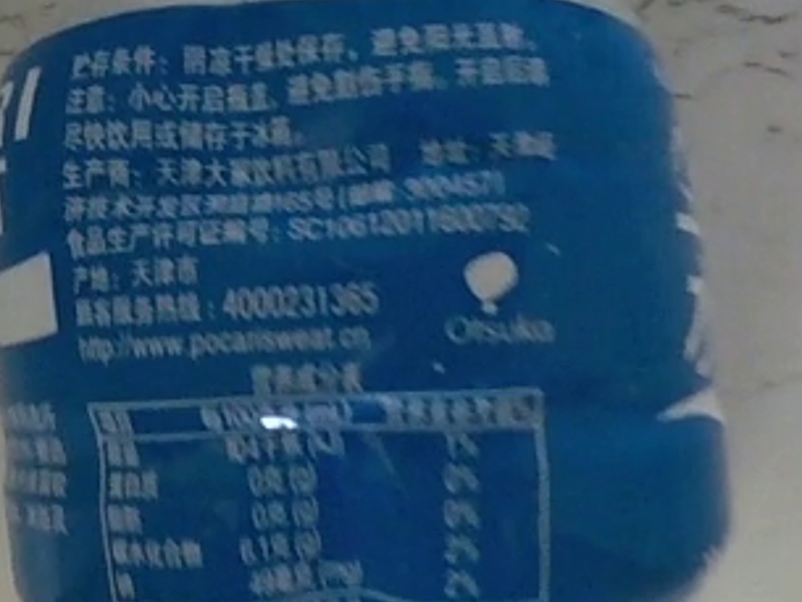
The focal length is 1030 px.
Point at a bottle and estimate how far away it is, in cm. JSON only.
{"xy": [348, 319], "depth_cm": 6.9}
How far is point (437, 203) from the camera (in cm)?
6.9
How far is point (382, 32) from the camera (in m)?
0.069
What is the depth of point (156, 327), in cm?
7.0
